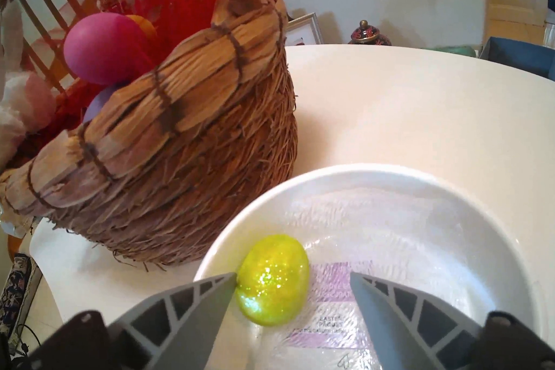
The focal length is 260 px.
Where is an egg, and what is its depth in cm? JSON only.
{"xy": [273, 281], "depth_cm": 11.8}
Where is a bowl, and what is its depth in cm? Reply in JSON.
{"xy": [439, 198], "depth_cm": 11.2}
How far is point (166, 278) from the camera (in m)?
0.197
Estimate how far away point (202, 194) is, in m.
0.144
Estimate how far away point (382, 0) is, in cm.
108.1
